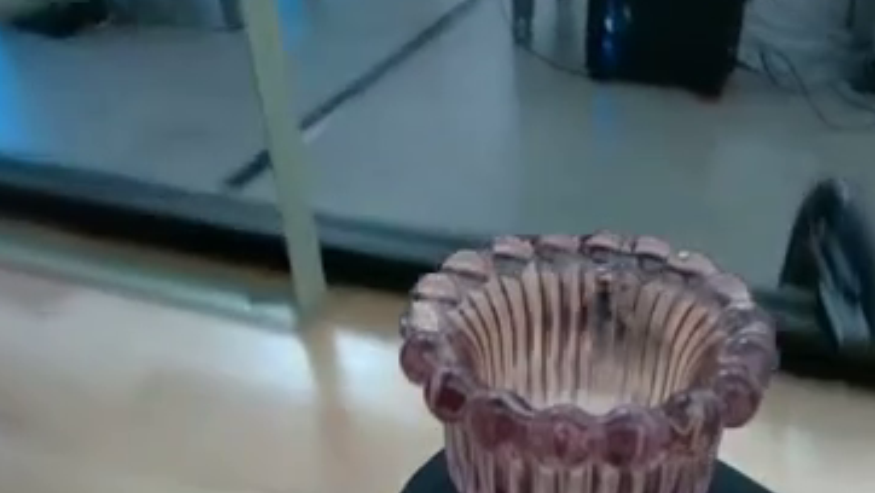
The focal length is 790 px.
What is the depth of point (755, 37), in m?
2.660
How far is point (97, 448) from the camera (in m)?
0.229
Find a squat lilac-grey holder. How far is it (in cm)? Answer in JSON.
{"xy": [588, 344], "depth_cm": 10.3}
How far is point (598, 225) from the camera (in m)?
1.925
